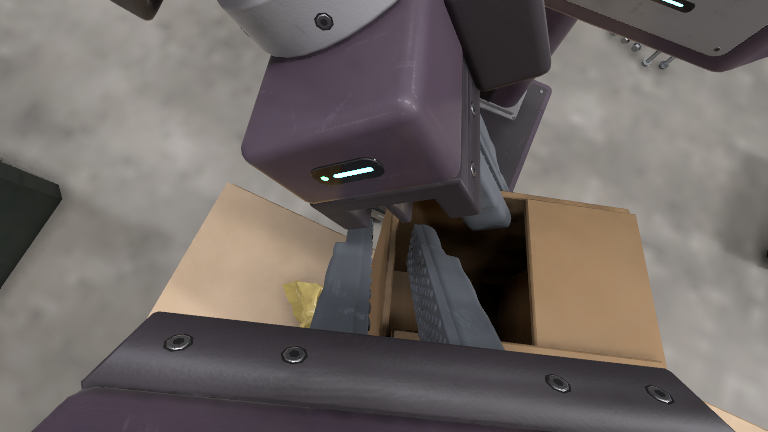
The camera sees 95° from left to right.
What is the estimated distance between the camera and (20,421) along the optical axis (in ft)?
2.901

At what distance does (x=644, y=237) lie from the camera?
3.351 feet

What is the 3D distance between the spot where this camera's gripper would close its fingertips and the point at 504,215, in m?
0.065

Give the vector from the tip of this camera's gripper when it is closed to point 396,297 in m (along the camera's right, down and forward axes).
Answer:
(0.009, 0.067, 0.163)

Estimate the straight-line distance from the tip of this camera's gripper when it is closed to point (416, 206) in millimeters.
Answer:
42

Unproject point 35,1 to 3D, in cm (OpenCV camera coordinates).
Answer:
(-113.6, -69.9, 115.3)

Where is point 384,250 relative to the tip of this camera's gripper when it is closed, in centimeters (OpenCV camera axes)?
(-0.3, 0.6, 1.4)

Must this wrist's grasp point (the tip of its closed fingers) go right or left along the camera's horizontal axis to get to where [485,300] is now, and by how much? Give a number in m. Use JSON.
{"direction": "right", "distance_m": 0.099}

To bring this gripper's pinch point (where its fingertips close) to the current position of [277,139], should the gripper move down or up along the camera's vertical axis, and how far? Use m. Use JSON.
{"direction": "up", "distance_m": 0.031}

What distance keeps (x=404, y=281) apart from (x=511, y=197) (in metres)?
0.183

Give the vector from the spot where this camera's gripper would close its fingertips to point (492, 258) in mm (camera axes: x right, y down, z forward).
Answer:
(86, 21, 107)

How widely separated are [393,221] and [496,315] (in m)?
0.222

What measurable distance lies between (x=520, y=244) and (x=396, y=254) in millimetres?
103

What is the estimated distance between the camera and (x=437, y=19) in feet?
0.261

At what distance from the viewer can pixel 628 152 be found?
3.540 ft

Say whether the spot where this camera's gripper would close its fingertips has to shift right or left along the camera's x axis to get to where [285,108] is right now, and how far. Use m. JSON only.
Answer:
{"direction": "left", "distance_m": 0.026}

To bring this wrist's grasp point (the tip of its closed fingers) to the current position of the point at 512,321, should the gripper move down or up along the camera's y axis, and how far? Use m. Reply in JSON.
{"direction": "down", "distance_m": 0.081}

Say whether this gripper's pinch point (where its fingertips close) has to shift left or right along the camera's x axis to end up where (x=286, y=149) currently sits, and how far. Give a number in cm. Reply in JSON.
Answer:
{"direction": "left", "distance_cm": 2.5}

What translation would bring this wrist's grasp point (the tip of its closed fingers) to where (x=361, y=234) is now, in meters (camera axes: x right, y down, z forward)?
(-0.013, -0.006, -0.029)

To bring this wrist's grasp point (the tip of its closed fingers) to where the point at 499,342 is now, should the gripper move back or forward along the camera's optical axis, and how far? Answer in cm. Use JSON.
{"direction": "back", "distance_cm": 8.9}
